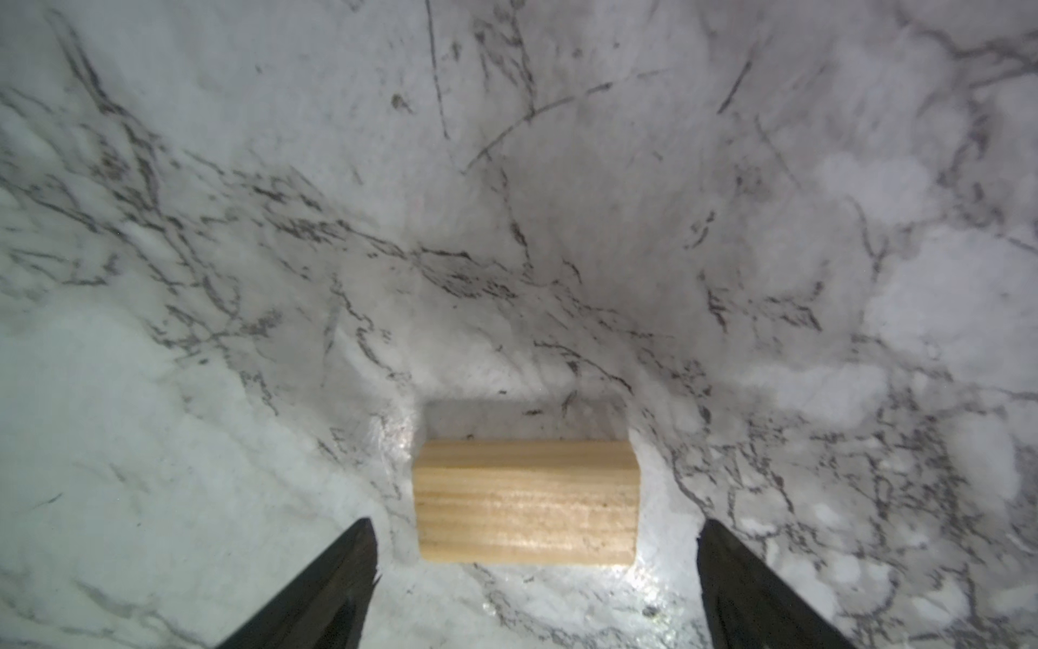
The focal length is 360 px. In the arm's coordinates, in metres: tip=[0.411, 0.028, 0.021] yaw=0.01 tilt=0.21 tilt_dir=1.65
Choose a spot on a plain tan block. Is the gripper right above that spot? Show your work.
Plain tan block: pixel (526, 501)
Going straight down, the gripper lands at: (531, 531)
Offset right in the picture ~ -0.002 m
Offset up in the picture ~ 0.009 m
Picture right, in the arm's axes = (cos(yaw), sin(yaw)) = (cos(0.01), sin(0.01)) = (1.000, 0.010)
Picture up, in the arm's axes = (-sin(yaw), cos(yaw)) = (-0.010, 1.000)
Move = offset right * picture right + offset up * picture up = -0.002 * (1.000, 0.010) + 0.009 * (-0.010, 1.000) = (-0.002, 0.009) m
Target = tip + move = (0.411, 0.028) + (-0.002, 0.009) = (0.409, 0.037) m
Distance to move = sqrt((-0.002)**2 + 0.009**2) = 0.009 m
Lined up (within 0.02 m)? 0.009 < 0.02, so yes
